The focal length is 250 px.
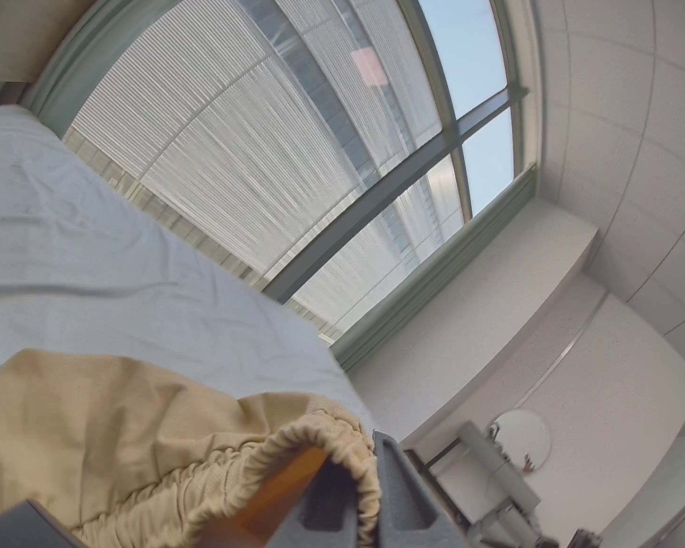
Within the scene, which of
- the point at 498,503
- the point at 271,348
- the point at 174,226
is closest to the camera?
the point at 271,348

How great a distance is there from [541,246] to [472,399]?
1699mm

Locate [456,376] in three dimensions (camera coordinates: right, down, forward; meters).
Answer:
(0.923, 0.816, 1.744)

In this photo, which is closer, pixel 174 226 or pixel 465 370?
pixel 174 226

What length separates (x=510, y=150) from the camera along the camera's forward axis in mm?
1967

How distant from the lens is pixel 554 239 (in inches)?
73.78

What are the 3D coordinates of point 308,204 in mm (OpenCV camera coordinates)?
(-195, -400, 1411)

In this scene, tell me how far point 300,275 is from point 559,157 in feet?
7.965

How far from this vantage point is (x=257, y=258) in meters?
1.409

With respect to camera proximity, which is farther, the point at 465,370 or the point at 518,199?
the point at 518,199

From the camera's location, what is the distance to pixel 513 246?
2.056 meters

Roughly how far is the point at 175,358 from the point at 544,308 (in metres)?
2.615

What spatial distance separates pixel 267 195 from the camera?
125.6 centimetres

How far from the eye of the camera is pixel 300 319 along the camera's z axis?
5.103 feet

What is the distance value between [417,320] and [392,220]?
0.964 m

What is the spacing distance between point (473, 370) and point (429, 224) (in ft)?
4.088

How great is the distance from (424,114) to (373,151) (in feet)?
1.531

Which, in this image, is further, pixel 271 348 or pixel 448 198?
pixel 448 198

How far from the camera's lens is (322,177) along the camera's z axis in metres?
1.363

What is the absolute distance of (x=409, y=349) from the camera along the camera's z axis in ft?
6.676

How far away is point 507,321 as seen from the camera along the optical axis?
176.6cm

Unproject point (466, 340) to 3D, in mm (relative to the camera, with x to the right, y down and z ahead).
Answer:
(1045, 542, 1851)

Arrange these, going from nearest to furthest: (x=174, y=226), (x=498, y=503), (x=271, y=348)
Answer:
1. (x=271, y=348)
2. (x=174, y=226)
3. (x=498, y=503)
